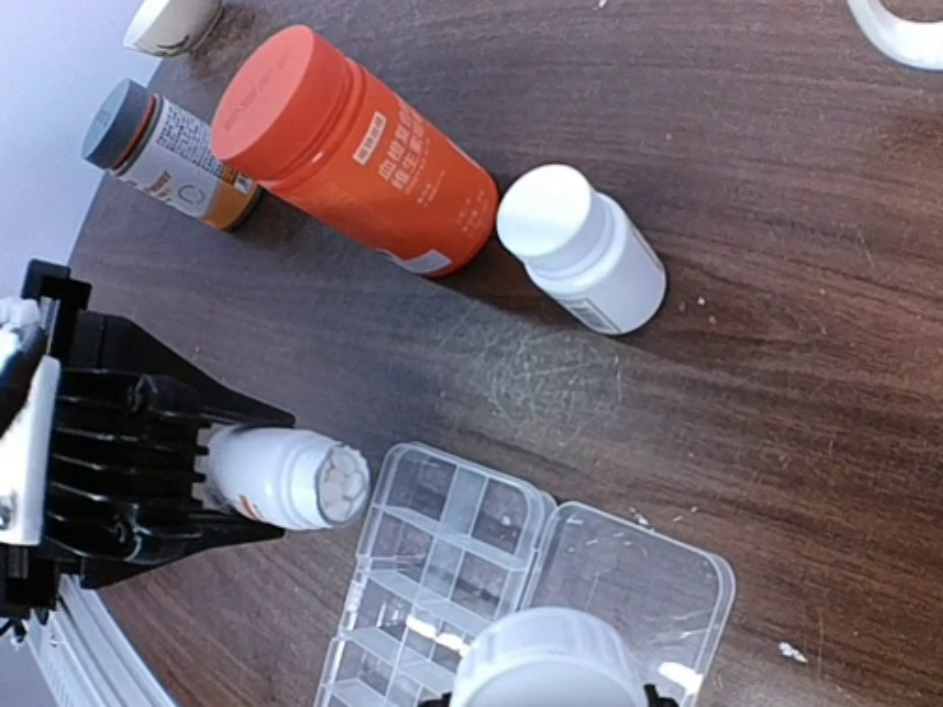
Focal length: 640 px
Query: Is the small white bottle at pixel (577, 244)'s width under 8 cm?
A: No
B: Yes
Result: B
Query: The white bottle cap at pixel (549, 702) from the orange bottle at pixel (307, 122), distance?
A: 10.5 cm
B: 16.7 cm
Result: B
Query: Which of the white bottle cap at pixel (549, 702) or the small white bottle at pixel (577, 244) is the shorter distance from the camera?
A: the white bottle cap
B: the small white bottle
Result: A
